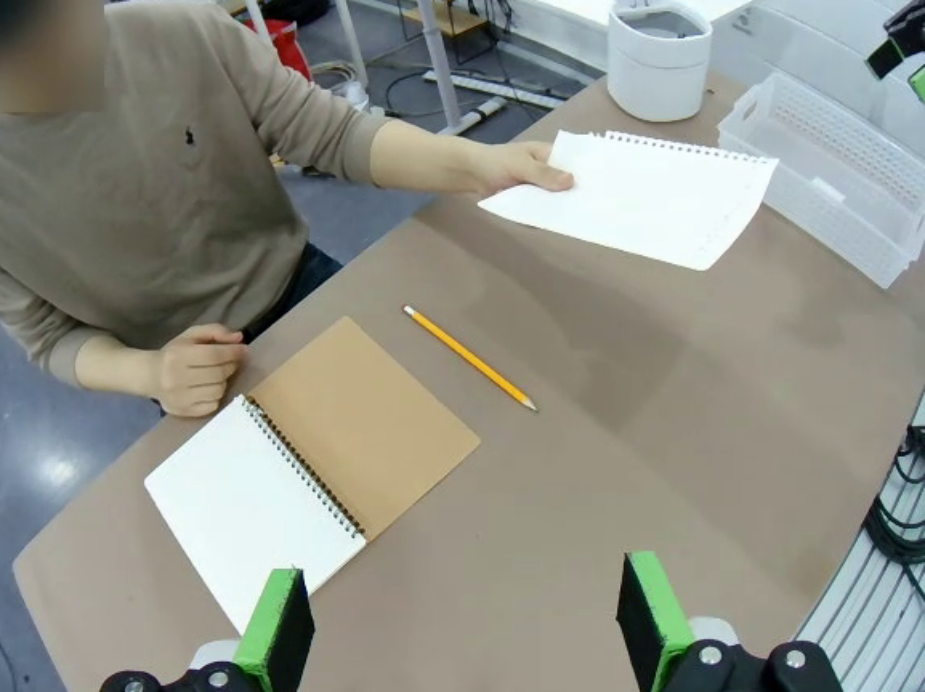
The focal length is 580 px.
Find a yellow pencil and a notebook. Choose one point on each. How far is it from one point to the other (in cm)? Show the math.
Yellow pencil: at (449, 341), depth ≈ 57.7 cm
Notebook: at (310, 465), depth ≈ 54.5 cm
Offset in the image plane ≈ 18.0 cm
Depth offset = 57.7 - 54.5 = 3.2 cm
Total distance = √(offset in the image plane² + depth offset²) = √(18.0² + 3.2²) = 18.3 cm
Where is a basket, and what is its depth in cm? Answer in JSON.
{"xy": [848, 185], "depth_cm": 59.2}
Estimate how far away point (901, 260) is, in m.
0.465
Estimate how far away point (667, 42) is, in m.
0.575
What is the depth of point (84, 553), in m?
0.538
